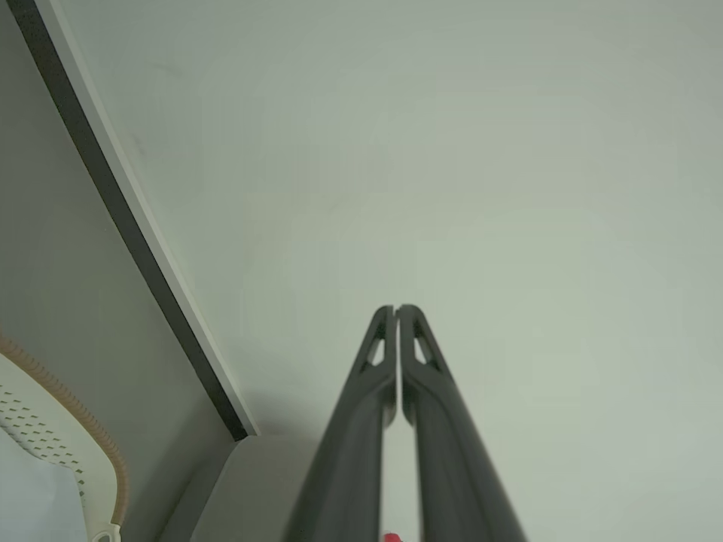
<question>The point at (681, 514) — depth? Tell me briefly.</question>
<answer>Measured from the camera, the point at (681, 514) is 82.4 centimeters away.</answer>
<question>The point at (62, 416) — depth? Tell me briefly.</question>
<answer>Measured from the camera, the point at (62, 416) is 37.9 centimeters away.</answer>
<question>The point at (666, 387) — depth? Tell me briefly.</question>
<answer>Measured from the camera, the point at (666, 387) is 65.1 centimeters away.</answer>
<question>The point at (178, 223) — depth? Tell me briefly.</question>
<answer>Measured from the camera, the point at (178, 223) is 63.4 centimeters away.</answer>
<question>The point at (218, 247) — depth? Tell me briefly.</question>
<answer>Measured from the camera, the point at (218, 247) is 64.7 centimeters away.</answer>
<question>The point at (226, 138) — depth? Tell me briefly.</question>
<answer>Measured from the camera, the point at (226, 138) is 55.6 centimeters away.</answer>
